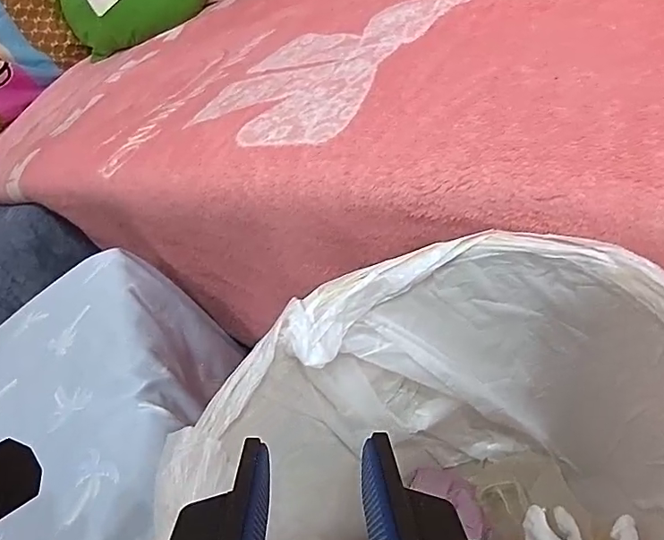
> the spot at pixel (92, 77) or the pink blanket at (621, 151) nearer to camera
The pink blanket at (621, 151).
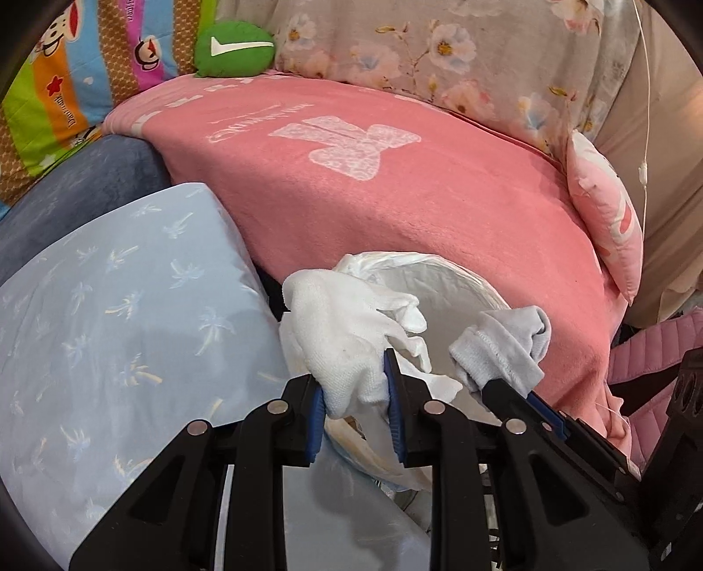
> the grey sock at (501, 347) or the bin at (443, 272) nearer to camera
The grey sock.
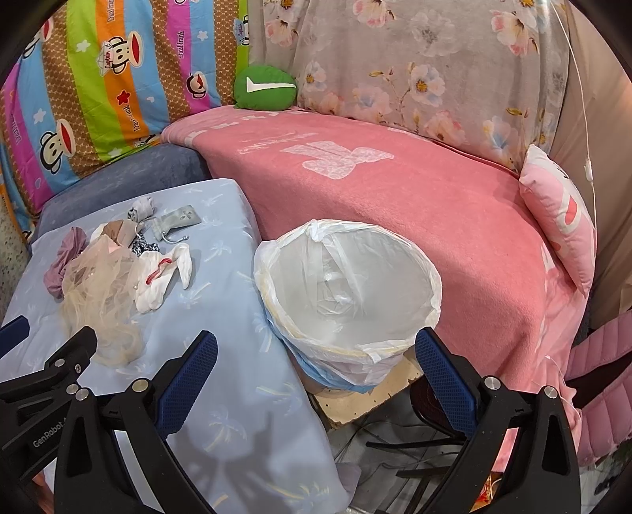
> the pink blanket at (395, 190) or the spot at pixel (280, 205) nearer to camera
The pink blanket at (395, 190).
